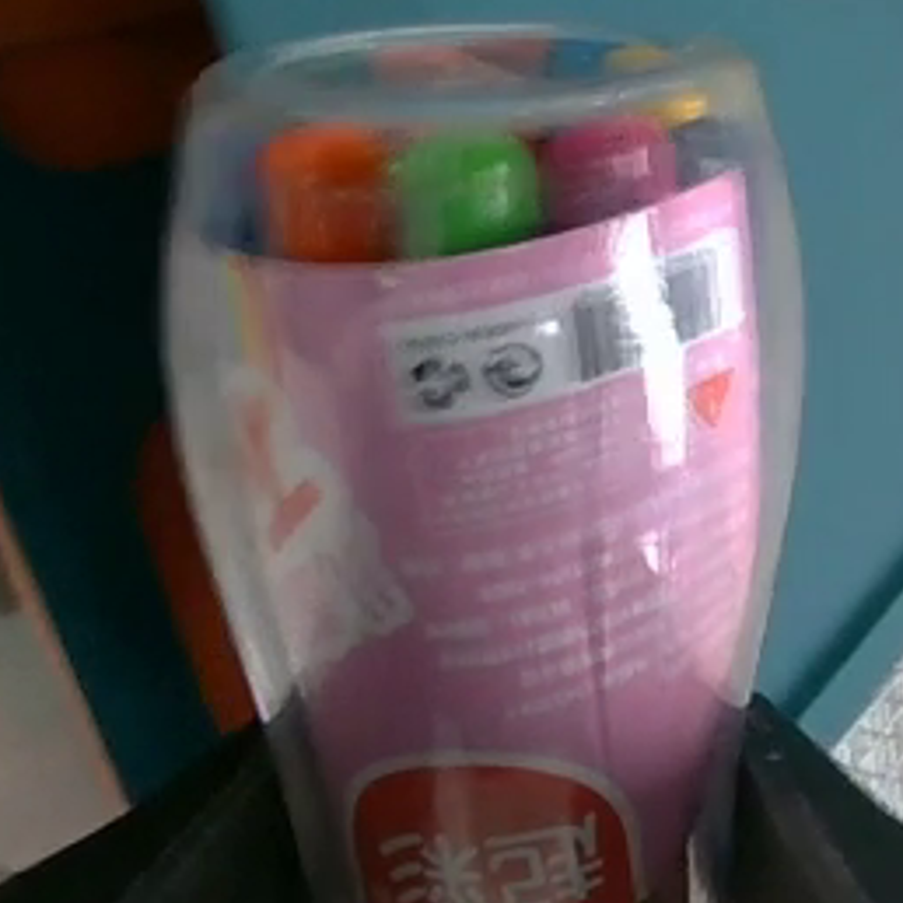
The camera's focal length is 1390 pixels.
Tell me the actual length of the purple highlighter.
Answer: 0.4 in
camera to the purple highlighter distance pls
A: 13.6 in B: 9.0 in C: 3.9 in D: 5.9 in
Answer: C
